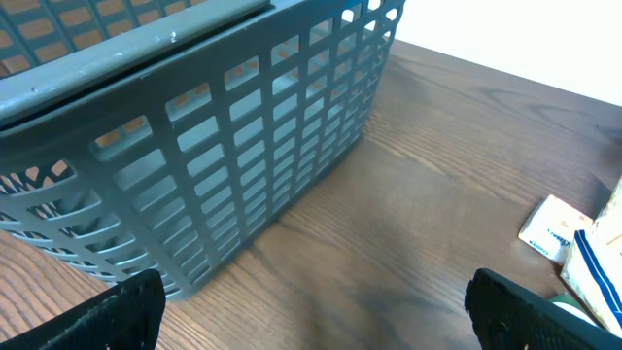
how far to the grey plastic lattice basket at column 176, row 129 from gripper tips in each direction
A) 0.071 m left, 0.021 m down and 0.087 m forward B) 0.071 m left, 0.021 m up and 0.087 m forward C) 0.071 m right, 0.021 m up and 0.087 m forward D) 0.071 m right, 0.021 m down and 0.087 m forward
B)
